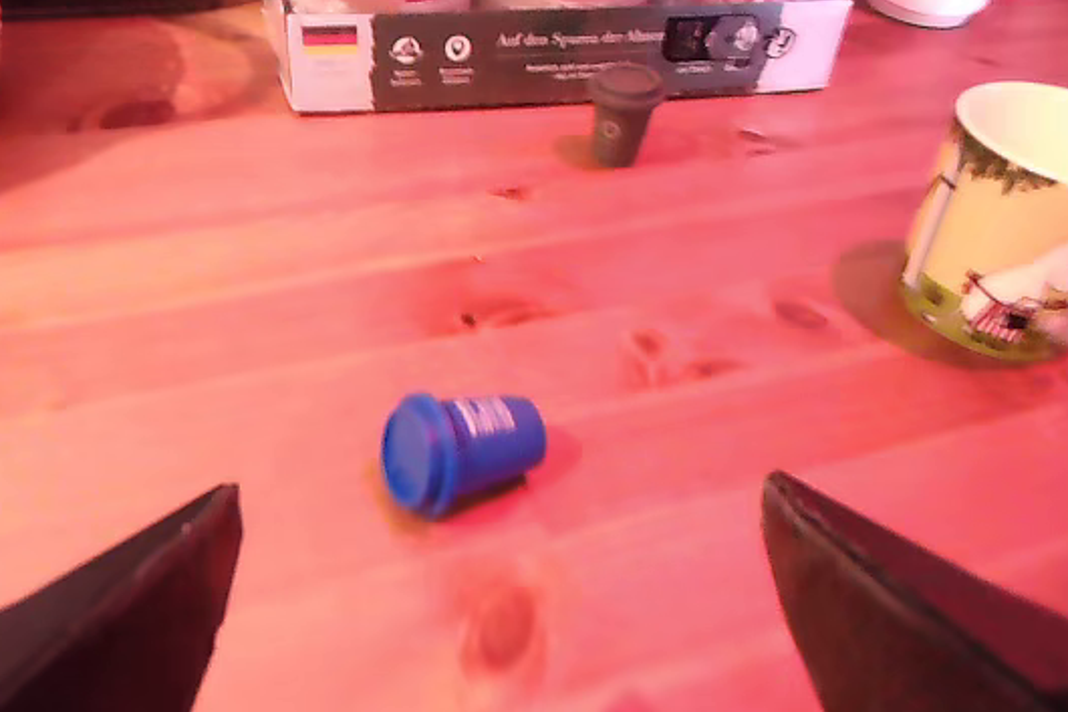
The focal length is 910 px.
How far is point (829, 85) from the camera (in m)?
0.538
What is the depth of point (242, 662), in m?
0.236
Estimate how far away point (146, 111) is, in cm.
45.7
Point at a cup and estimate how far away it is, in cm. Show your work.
Position in the image: (1002, 267)
Opposite edges: (999, 83), (999, 356)
Size in the image = 356 - 83 = 273 px
Real size ≈ 10.4 cm
Distance = focal length × real size / size in the image = 910 × 10.4 / 273 = 34.7 cm
